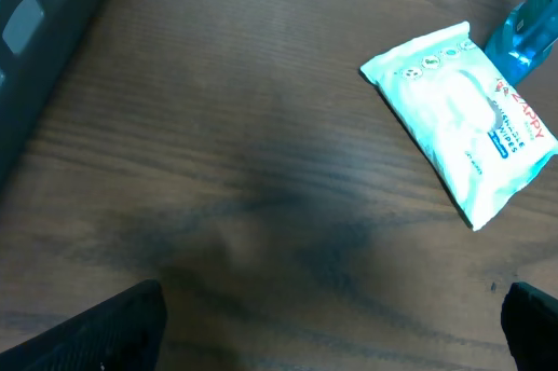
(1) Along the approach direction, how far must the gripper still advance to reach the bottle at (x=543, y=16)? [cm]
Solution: 17.7
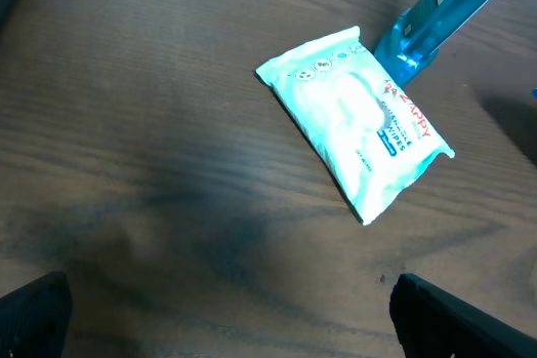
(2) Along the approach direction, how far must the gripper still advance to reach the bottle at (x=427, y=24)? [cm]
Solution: 17.9
